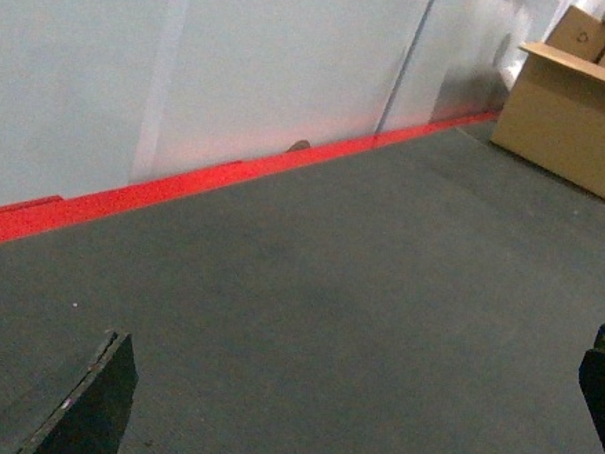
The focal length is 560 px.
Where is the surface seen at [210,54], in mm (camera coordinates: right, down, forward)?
(-108, -200, 638)

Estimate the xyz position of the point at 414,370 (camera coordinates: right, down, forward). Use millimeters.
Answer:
(97, 125, 484)

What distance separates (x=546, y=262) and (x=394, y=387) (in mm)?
455

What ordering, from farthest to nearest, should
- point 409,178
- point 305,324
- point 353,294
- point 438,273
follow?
point 409,178, point 438,273, point 353,294, point 305,324

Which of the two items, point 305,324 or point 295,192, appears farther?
point 295,192

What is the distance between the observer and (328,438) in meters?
0.388

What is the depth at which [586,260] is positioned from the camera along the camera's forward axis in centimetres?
86.5

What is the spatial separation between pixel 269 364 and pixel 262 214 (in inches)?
9.81

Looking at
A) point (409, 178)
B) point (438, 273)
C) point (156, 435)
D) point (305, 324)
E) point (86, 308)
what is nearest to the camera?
point (156, 435)

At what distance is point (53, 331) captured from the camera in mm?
394

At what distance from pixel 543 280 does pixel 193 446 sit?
56.0 centimetres

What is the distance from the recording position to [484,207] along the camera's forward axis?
0.927 m

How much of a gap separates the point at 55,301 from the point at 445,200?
0.637 m

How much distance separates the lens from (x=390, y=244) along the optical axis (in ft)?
2.249

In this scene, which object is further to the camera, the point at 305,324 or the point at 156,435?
the point at 305,324

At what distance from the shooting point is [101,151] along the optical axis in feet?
1.959

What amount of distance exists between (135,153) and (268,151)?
0.871 ft

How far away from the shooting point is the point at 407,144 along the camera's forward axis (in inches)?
43.66

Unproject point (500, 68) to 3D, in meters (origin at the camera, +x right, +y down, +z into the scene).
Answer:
(0.613, -0.494, 1.686)

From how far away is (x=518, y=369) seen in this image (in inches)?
21.12

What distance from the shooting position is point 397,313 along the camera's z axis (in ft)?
1.820

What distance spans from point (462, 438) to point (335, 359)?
0.116 metres

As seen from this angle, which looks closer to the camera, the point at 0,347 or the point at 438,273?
the point at 0,347
